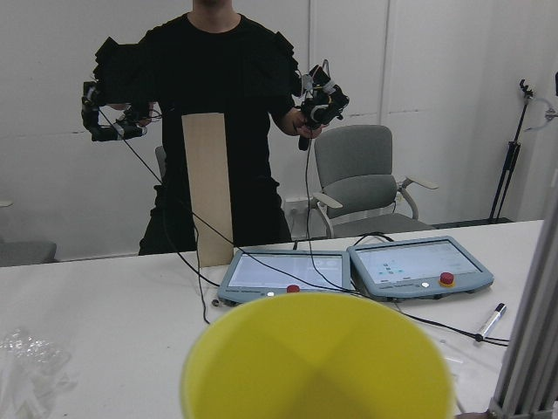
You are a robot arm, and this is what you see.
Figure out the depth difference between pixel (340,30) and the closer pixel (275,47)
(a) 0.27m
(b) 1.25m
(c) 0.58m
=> (b) 1.25m
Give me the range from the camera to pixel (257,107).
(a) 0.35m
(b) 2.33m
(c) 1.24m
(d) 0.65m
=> (c) 1.24m
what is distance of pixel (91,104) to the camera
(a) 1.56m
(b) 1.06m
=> (b) 1.06m
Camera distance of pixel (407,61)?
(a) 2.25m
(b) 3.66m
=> (a) 2.25m
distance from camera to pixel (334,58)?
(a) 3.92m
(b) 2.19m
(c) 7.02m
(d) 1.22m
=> (b) 2.19m
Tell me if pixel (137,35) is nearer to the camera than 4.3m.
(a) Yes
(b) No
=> (a) Yes
